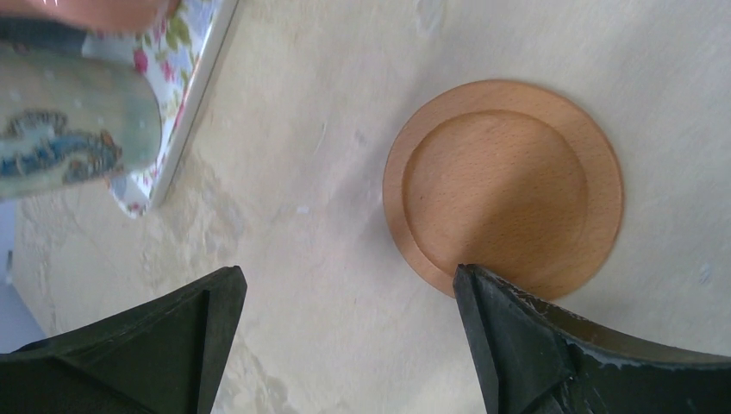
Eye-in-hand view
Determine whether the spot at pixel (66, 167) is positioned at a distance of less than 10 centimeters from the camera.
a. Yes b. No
b
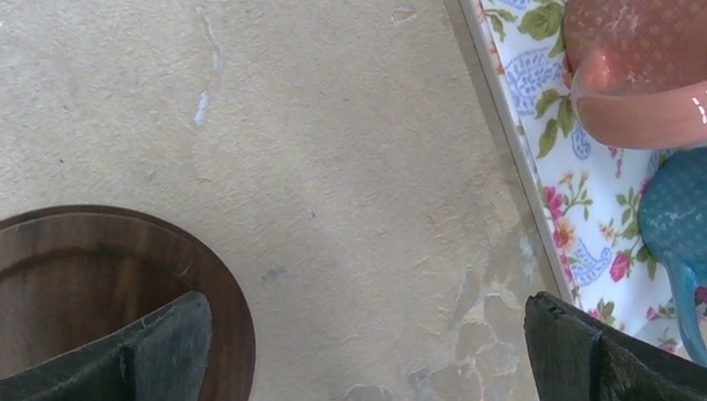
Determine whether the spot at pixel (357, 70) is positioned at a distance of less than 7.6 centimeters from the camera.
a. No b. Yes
a
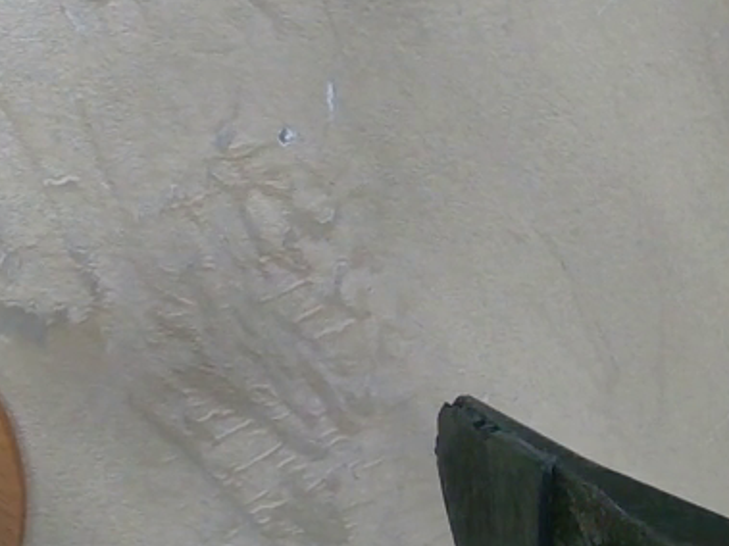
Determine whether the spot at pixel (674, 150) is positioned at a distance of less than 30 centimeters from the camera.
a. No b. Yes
b
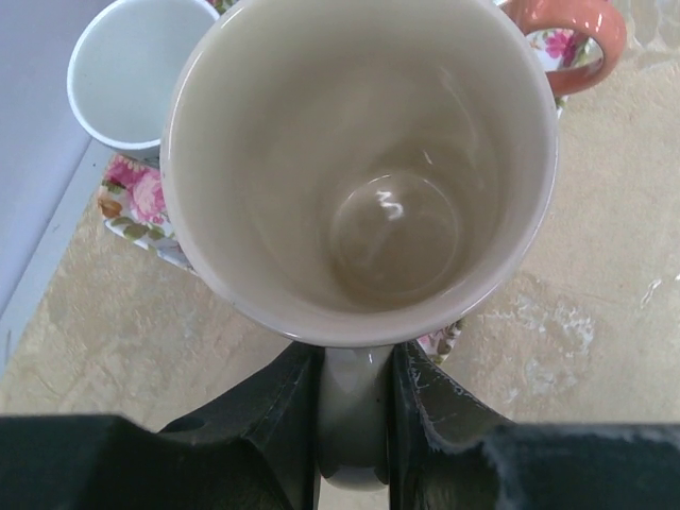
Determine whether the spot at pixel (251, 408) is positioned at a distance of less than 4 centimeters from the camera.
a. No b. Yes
a
